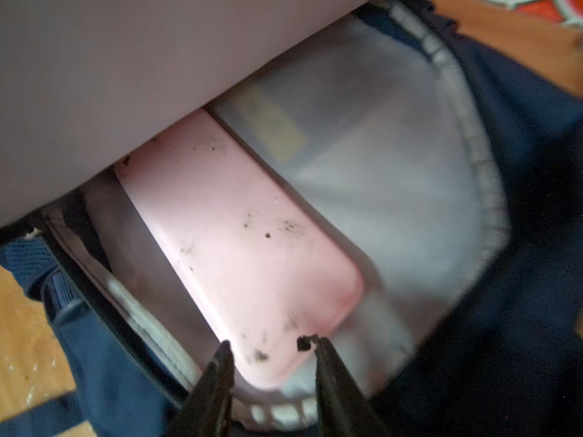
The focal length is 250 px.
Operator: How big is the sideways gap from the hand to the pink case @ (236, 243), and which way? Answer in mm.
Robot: The left-right offset of the pink case @ (236, 243) with respect to the end effector is 22 mm to the left.
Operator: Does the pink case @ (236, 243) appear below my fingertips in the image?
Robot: No.
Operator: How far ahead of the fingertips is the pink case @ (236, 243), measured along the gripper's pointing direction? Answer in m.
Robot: Along the tool axis, the pink case @ (236, 243) sits beyond the tool tip by 0.068 m.
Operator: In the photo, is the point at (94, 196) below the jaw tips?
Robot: No.
